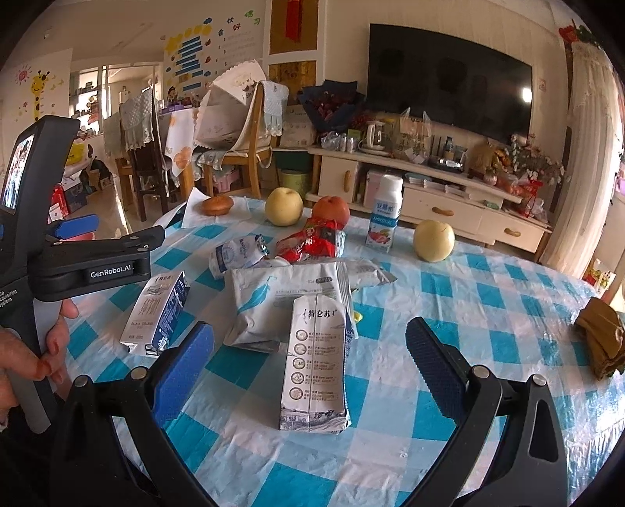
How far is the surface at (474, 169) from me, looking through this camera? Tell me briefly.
The surface at (474, 169) sits about 1.24 metres away.
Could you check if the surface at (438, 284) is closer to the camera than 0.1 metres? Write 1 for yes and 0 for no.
0
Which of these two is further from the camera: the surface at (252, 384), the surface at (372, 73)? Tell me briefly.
My answer is the surface at (372, 73).
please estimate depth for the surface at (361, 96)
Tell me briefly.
Roughly 1.33 metres from the viewpoint.
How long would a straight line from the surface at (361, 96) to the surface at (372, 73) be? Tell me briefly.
That's roughly 0.20 metres.
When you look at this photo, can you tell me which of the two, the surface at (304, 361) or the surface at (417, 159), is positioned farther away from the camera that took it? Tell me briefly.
The surface at (417, 159).
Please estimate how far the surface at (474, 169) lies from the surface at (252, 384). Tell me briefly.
~1.70 metres
